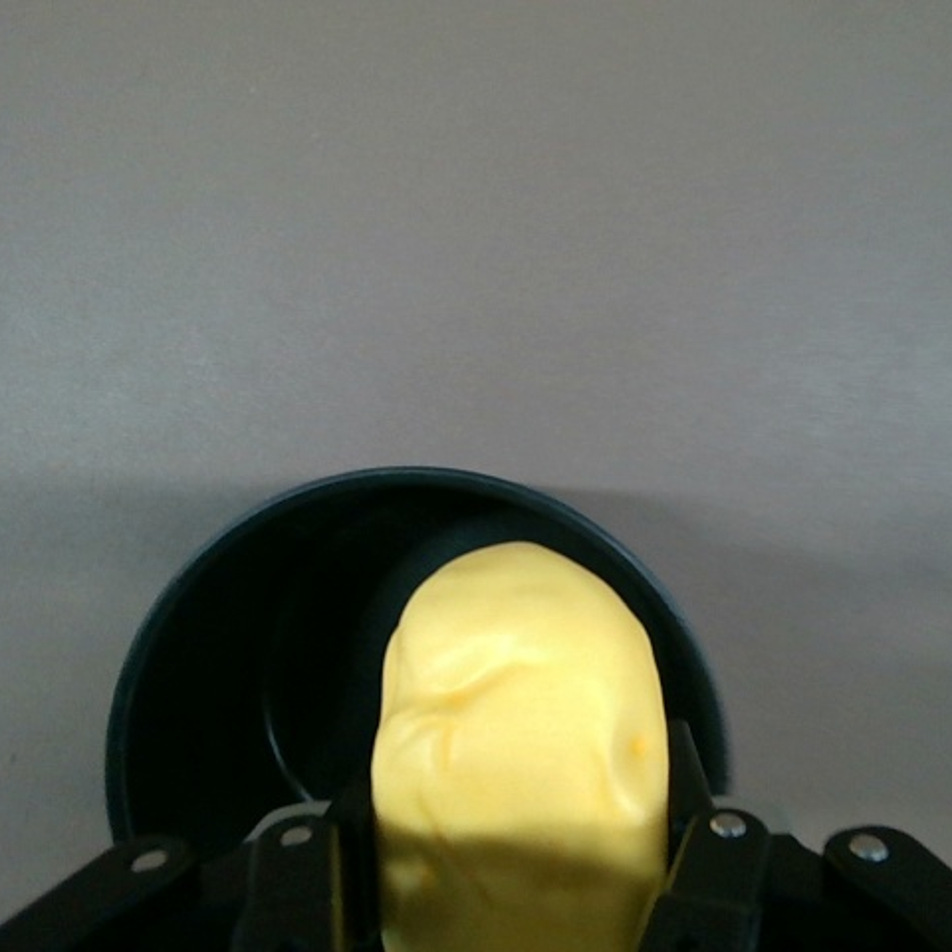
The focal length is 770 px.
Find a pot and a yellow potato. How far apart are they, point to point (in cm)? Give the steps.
Pot: at (246, 657), depth ≈ 27.5 cm
Yellow potato: at (524, 736), depth ≈ 11.9 cm
Gap across the image ≈ 11.5 cm
Depth gap = 27.5 − 11.9 = 15.6 cm
Distance = √(gap across the image² + depth gap²) = √(11.5² + 15.6²) = 19.4 cm
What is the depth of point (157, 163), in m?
0.29
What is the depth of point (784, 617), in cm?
29.2
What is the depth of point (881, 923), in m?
0.09
